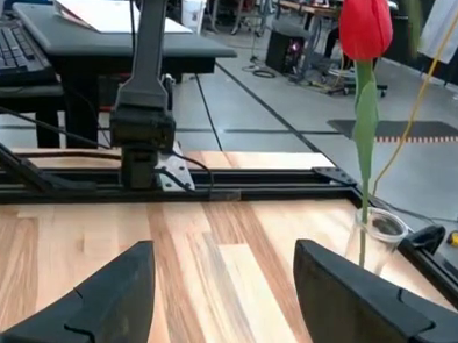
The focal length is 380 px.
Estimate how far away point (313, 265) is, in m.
0.093
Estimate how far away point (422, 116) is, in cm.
426.0
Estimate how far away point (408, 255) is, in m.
0.534
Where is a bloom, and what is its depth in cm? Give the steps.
Location: (366, 30)
Endpoints: (339, 24), (391, 18)
Size in the image = sqrt((391 - 339)^2 + (24 - 18)^2) = 52 px
True size: about 3.3 cm
Depth = focal length * true size / size in the image = 380 * 3.3 / 52 = 24.1 cm
